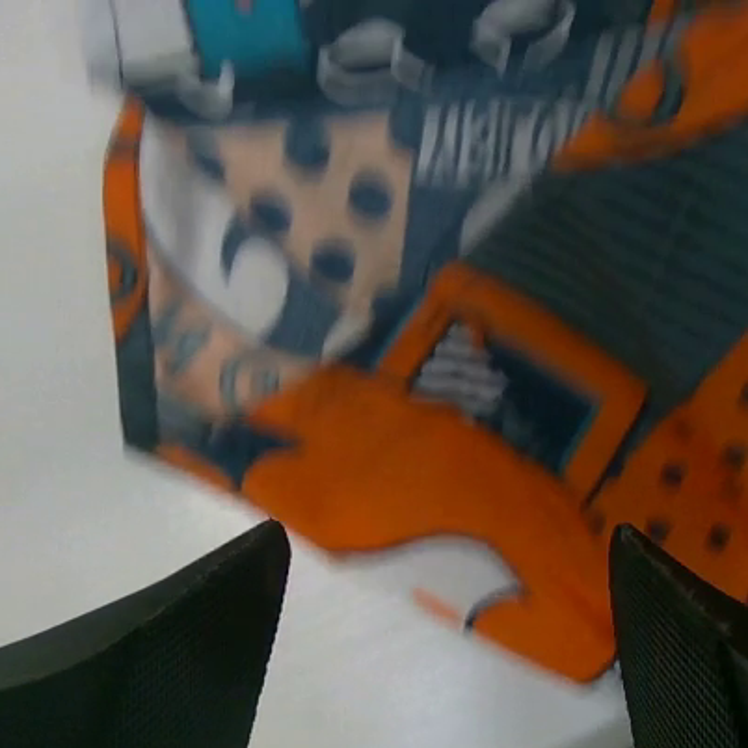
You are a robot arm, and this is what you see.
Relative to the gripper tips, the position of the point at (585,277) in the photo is higher.
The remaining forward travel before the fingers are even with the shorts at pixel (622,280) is 8.4 cm.
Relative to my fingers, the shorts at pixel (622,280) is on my right.
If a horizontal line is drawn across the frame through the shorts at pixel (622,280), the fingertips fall below it.
